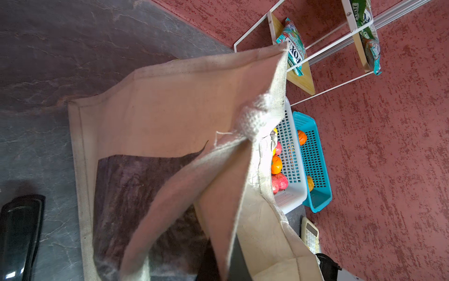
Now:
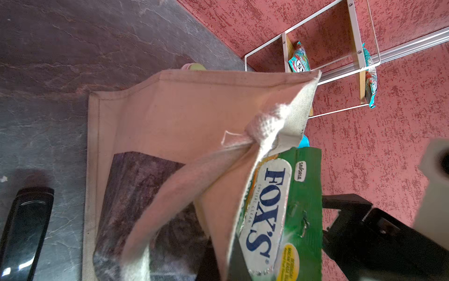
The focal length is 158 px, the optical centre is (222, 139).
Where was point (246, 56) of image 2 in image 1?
[235, 44]
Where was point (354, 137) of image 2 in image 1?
[364, 110]
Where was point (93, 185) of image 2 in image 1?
[83, 188]
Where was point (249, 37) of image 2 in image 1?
[234, 23]
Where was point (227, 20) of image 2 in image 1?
[207, 10]
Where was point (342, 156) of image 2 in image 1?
[354, 133]
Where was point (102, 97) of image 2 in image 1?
[81, 105]
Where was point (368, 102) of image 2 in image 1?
[373, 68]
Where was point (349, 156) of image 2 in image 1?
[361, 132]
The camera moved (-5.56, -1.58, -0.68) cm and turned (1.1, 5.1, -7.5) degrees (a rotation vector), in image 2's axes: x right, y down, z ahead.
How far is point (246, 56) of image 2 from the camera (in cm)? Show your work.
Same point in image 1: (235, 44)
Lens distortion: small, but non-square pixels can throw off triangulation
Estimated depth ≈ 62.1 cm
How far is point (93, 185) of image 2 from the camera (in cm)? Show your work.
Same point in image 1: (83, 188)
Lens distortion: small
Corrected for the turn = (83, 188) rotated by (-1.1, -5.1, 7.5) degrees = (49, 175)
Shift in x = 49 − 93 = -44 px
Pixels from centre = 49 − 222 = -173 px
Depth = (focal length × move right − pixels from centre × move ahead) ÷ shift = (158 × (-5.56) − (-173) × (-0.68)) ÷ (-44) = (-878.48 − 117.64) ÷ (-44) = -996.12 ÷ (-44) = 22.6 cm
